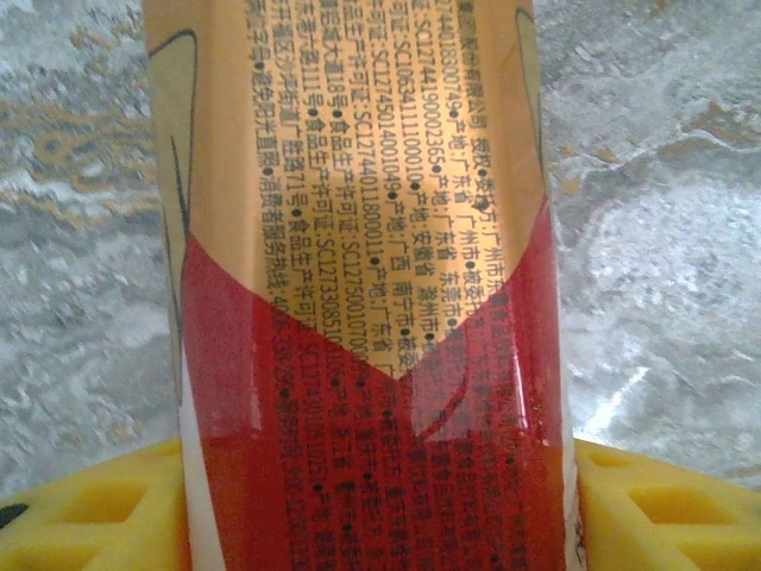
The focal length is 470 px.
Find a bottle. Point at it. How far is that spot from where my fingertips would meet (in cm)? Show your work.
Where the fingertips would meet: pixel (392, 461), depth ≈ 9.3 cm
Bottle: pixel (360, 250), depth ≈ 5.8 cm
Forward = object depth − fingertip depth = 5.8 − 9.3 = -3.5 cm
Right of the fingertips ≈ -0.4 cm
Down from the fingertips ≈ -3.9 cm
Total distance = √(forward² + right² + down²) = √((-3.5)² + (-0.4)² + (-3.9)²) = 5.3 cm
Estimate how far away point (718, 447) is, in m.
0.15
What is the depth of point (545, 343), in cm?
6.1
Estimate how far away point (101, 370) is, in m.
0.11
